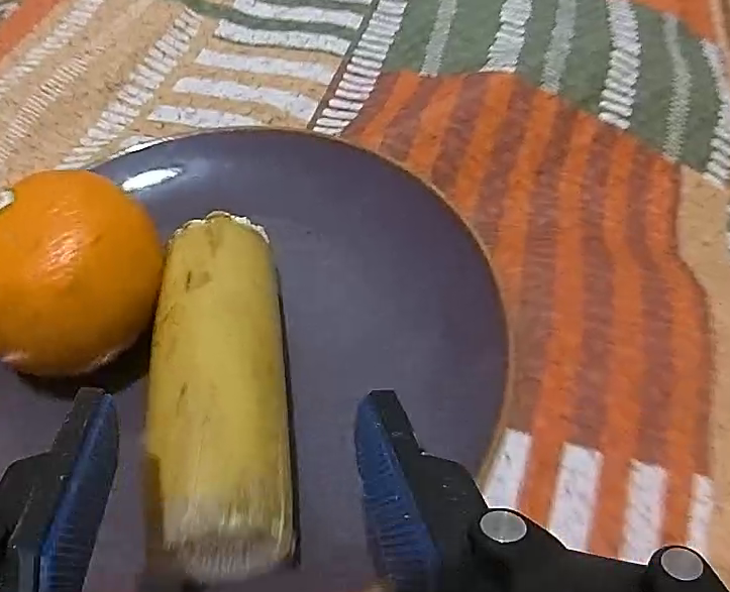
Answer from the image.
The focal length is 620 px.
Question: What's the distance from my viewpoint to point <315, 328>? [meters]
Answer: Approx. 0.199 m.

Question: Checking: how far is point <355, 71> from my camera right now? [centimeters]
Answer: Approx. 30.1 cm.

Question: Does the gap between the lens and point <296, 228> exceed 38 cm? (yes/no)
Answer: No.

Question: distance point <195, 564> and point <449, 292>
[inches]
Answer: Approx. 4.4 in.

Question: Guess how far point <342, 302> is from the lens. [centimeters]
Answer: Approx. 20.4 cm.

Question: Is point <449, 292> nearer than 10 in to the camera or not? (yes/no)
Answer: Yes.

